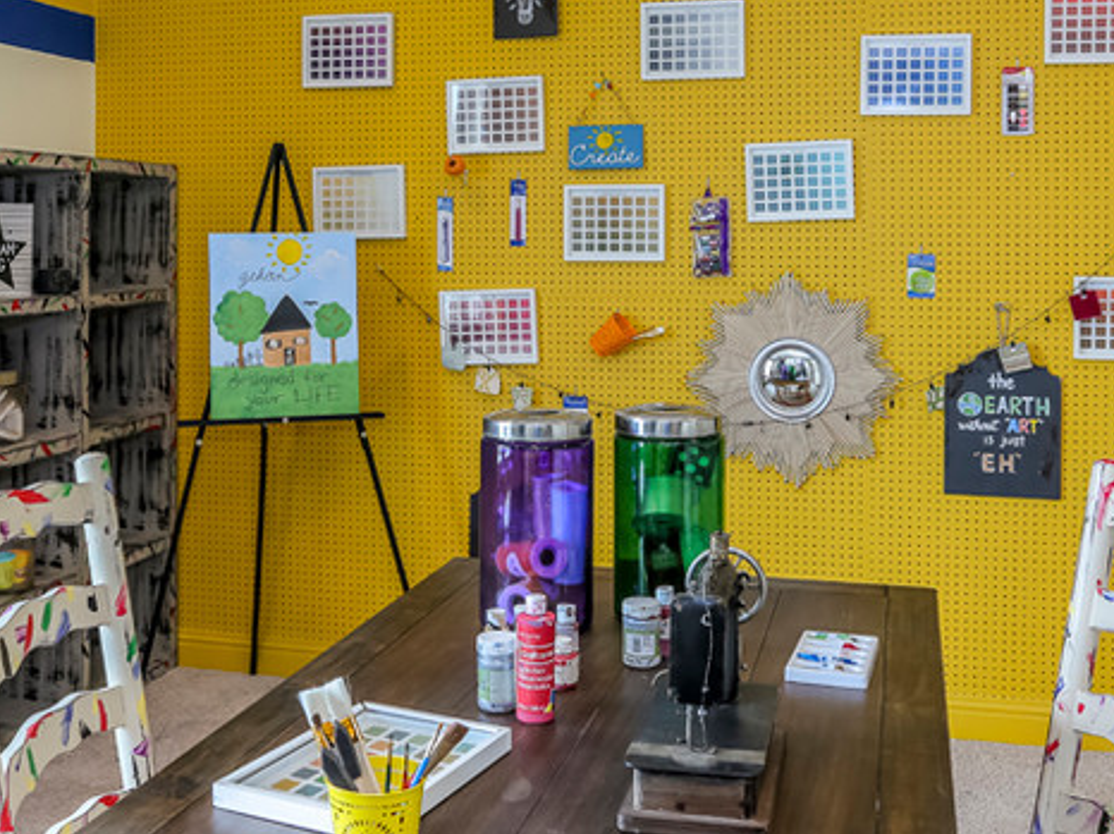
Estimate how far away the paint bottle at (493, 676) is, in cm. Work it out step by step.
Opposite edges: (495, 627), (495, 714)
Actual size ≈ 11.9 cm
Size in pixels = 714 - 627 = 87 px
Focal length ≈ 1420 px
Depth = focal length × actual size / size in pixels = 1420 × 11.9 / 87 = 194.2 cm
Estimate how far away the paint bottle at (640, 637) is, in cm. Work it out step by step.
Opposite edges: (643, 595), (643, 670)
Actual size ≈ 11.1 cm
Size in pixels = 670 - 595 = 75 px
Depth = focal length × actual size / size in pixels = 1420 × 11.1 / 75 = 210.2 cm
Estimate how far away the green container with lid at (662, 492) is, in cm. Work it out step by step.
Opposite edges: (654, 402), (654, 594)
Actual size ≈ 30.0 cm
Size in pixels = 594 - 402 = 192 px
Depth = focal length × actual size / size in pixels = 1420 × 30.0 / 192 = 221.9 cm
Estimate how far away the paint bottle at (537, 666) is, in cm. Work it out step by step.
Opposite edges: (535, 592), (534, 723)
Actual size ≈ 17.5 cm
Size in pixels = √((535 - 534)² + (723 - 592)²) = 131 px
Depth = focal length × actual size / size in pixels = 1420 × 17.5 / 131 = 189.7 cm
